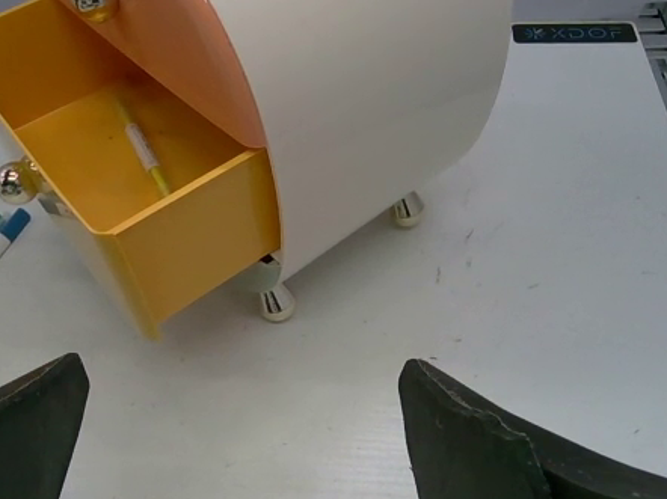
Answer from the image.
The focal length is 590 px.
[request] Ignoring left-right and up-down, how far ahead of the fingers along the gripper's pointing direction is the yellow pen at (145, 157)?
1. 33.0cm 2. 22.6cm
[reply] 2
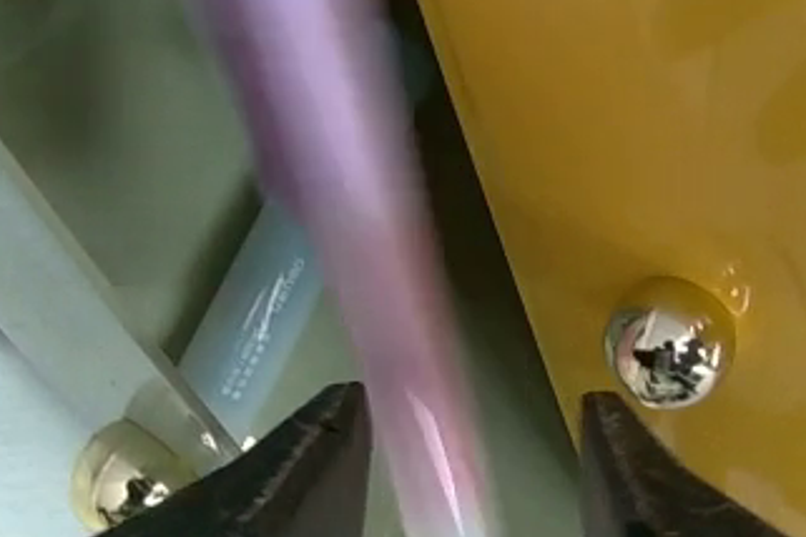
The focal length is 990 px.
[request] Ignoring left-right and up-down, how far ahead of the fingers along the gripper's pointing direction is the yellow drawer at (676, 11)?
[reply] 3.1cm.
